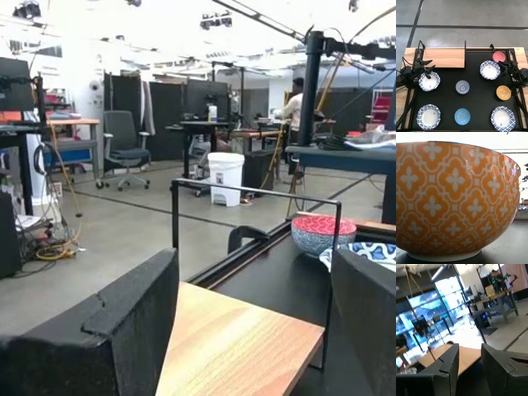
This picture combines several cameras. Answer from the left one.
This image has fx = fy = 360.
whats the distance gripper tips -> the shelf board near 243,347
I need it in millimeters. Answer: 269
